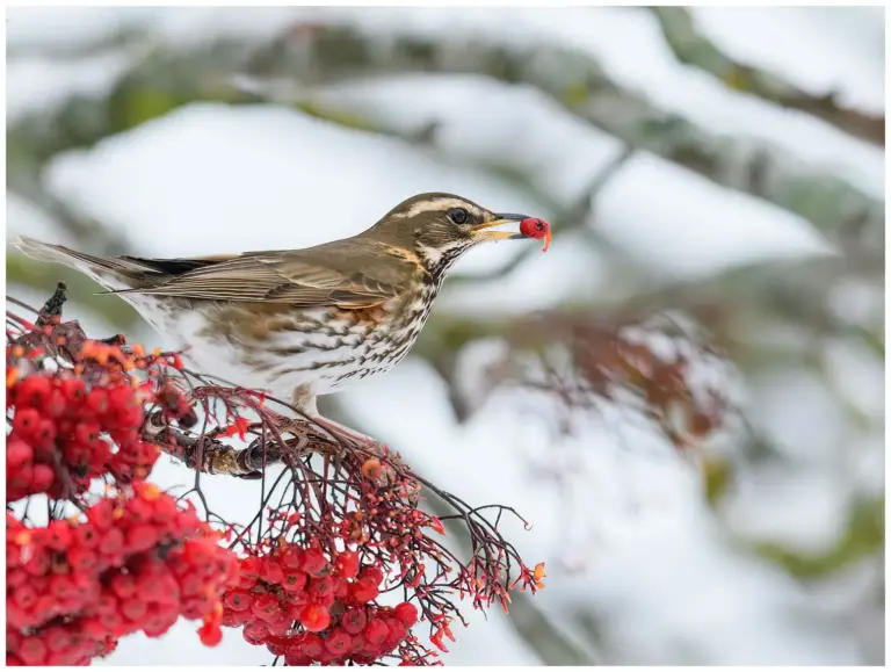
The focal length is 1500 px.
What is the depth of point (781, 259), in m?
0.860
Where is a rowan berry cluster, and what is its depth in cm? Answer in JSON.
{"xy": [316, 606], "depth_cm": 52.7}
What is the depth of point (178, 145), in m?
0.769
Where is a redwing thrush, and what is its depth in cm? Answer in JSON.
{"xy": [302, 298], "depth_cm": 62.8}
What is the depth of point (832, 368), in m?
0.871
